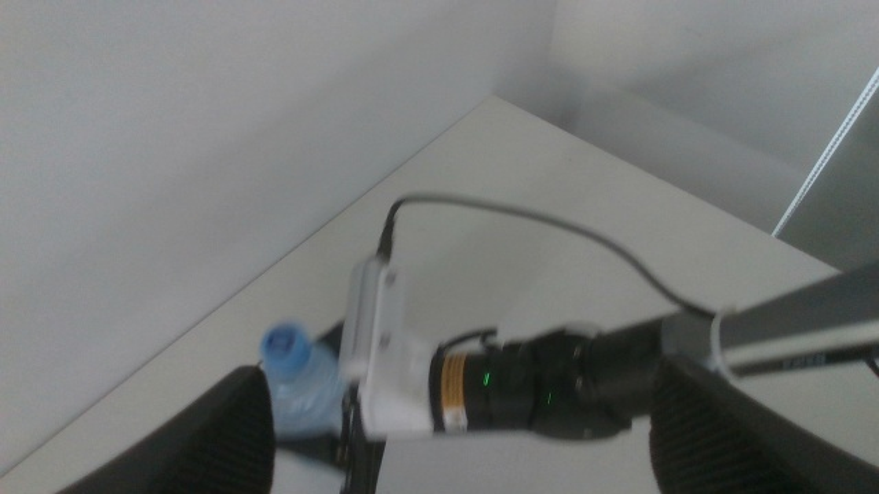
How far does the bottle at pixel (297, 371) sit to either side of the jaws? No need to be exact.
Left: 10 cm.
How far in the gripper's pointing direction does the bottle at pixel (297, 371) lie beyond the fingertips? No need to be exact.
26 cm.
